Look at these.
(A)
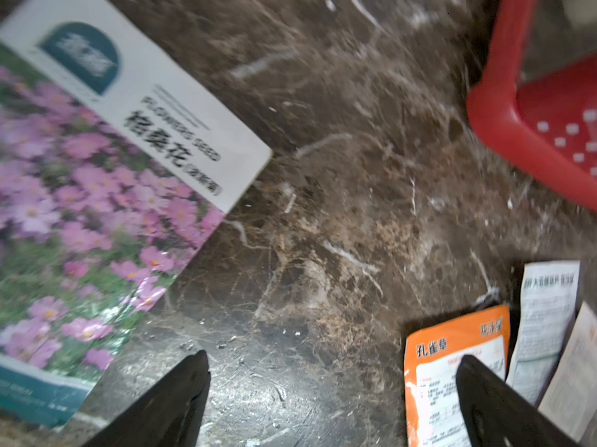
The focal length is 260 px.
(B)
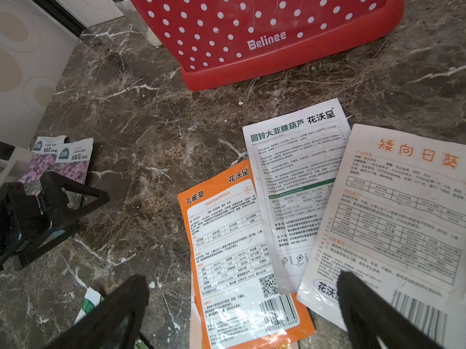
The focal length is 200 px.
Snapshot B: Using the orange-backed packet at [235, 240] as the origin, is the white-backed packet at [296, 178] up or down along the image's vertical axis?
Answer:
up
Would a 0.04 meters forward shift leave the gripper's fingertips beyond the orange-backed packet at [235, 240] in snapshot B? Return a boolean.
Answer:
false
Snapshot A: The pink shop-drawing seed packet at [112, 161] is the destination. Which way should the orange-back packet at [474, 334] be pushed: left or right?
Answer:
left
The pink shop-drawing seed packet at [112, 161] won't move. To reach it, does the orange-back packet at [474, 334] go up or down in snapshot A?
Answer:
up
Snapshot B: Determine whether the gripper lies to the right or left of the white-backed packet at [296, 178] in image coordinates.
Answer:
left
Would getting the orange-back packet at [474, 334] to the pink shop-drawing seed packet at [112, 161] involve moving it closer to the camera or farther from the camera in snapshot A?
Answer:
closer
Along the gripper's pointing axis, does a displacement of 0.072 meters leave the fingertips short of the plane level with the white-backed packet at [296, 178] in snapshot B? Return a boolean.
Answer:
true
